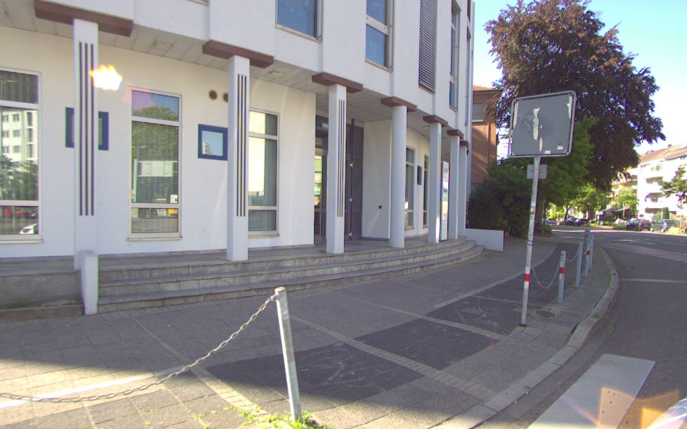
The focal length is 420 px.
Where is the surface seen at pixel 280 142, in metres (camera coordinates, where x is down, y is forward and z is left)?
(-1.58, 9.60, 1.44)

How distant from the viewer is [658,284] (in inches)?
416

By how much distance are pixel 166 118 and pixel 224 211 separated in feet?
6.64

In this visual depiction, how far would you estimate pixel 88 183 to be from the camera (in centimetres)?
593

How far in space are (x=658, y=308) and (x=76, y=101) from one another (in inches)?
393

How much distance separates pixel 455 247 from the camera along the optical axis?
12888 mm

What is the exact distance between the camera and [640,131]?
3372 cm

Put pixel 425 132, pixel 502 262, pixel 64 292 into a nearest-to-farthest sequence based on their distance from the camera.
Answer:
pixel 64 292 < pixel 502 262 < pixel 425 132

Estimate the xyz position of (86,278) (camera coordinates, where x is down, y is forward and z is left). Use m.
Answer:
(0.80, 5.33, 3.35)

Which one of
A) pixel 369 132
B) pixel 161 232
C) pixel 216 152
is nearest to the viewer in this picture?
pixel 161 232

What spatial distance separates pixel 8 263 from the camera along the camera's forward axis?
20.6 feet

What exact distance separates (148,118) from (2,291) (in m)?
3.73

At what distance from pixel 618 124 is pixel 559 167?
7.99 meters

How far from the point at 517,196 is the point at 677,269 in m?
12.0

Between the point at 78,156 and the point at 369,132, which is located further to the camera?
the point at 369,132

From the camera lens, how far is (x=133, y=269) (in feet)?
20.5

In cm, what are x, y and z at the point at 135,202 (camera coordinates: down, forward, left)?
(-22, 770, 389)

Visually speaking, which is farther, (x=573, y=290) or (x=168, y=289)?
(x=573, y=290)

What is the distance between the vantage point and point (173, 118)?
8.11 m

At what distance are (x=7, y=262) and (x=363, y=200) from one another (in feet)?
30.9

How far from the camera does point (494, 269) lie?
434 inches

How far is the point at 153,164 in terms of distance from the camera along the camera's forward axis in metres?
7.88

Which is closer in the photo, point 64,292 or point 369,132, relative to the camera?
point 64,292
